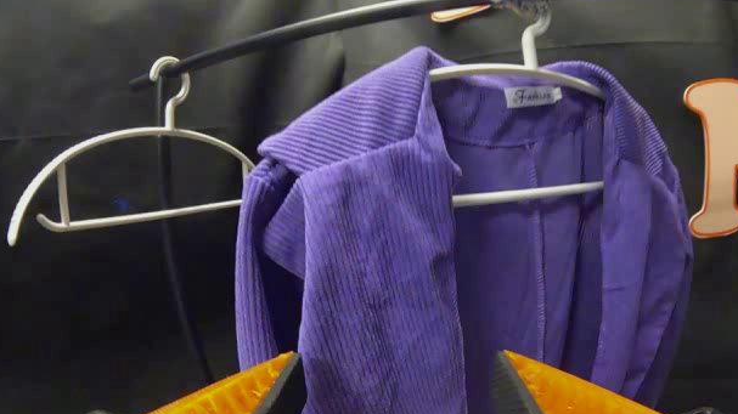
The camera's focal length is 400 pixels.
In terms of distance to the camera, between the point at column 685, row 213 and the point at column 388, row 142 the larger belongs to the point at column 685, row 213.
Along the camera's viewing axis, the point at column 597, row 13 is 514 mm out.
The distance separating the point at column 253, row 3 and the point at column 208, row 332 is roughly 706 mm.
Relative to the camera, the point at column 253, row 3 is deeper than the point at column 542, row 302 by 411 mm.
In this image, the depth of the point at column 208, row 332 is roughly 564 mm.
